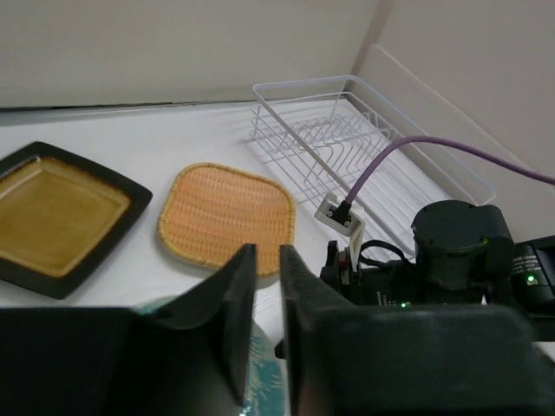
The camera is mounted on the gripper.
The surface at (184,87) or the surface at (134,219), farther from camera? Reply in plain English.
It's the surface at (184,87).
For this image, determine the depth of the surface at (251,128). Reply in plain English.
Approximately 0.716 m.
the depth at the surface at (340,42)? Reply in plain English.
Depth: 0.843 m.
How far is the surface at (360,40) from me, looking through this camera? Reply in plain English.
It's about 0.878 m away.
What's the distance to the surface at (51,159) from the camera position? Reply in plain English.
It's about 0.473 m away.
